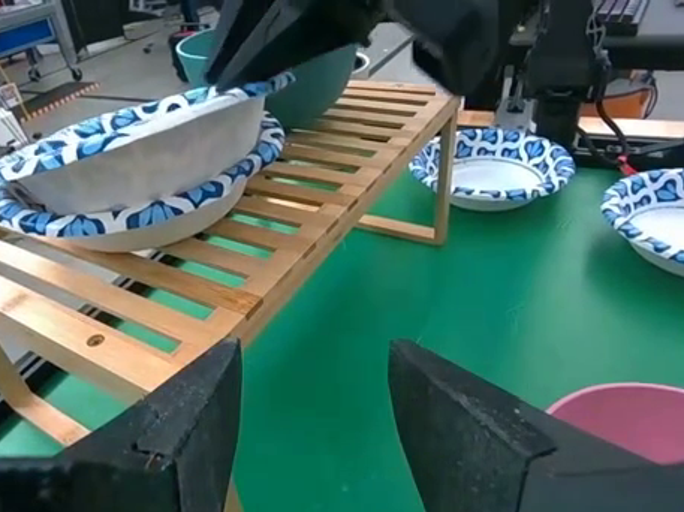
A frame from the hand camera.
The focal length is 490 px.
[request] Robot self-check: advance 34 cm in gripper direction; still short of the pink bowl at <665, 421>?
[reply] no
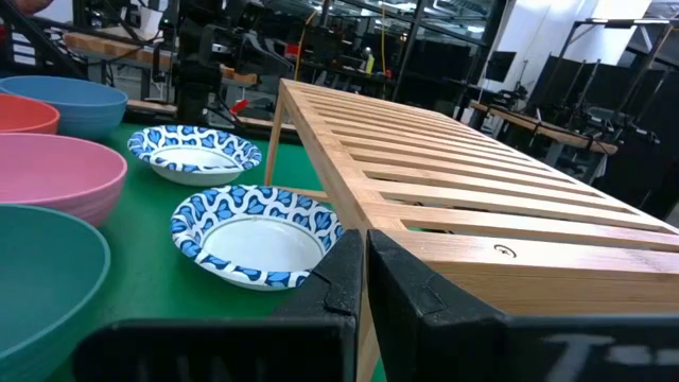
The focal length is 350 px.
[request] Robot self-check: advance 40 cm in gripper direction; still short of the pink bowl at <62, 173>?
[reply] no
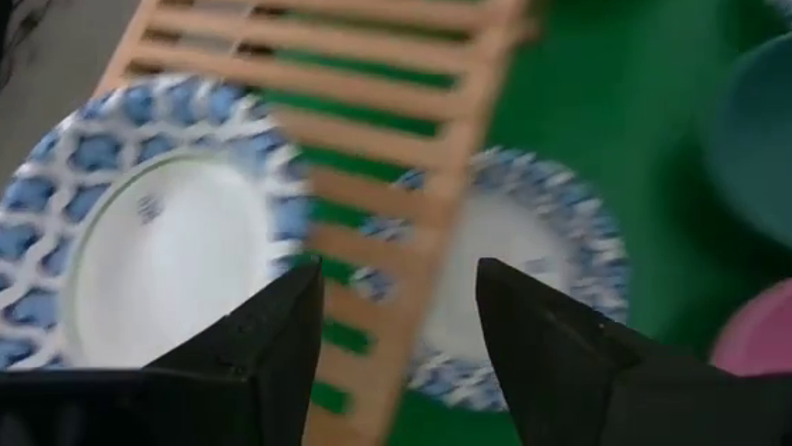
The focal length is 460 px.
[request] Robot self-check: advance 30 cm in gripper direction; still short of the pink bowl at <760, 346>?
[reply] no
